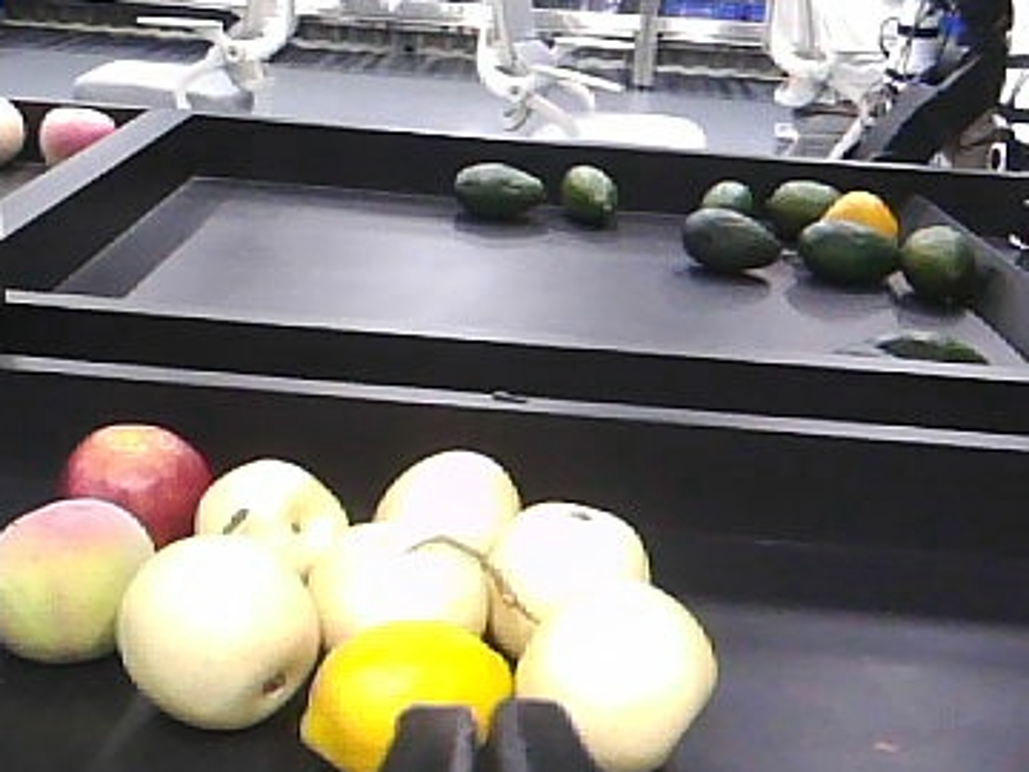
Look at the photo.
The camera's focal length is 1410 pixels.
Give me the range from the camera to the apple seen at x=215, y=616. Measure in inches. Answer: 23.2
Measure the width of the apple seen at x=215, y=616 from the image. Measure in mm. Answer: 81
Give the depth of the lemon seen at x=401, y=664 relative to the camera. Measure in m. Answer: 0.575
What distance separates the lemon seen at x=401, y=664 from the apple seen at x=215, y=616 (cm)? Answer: 8.1
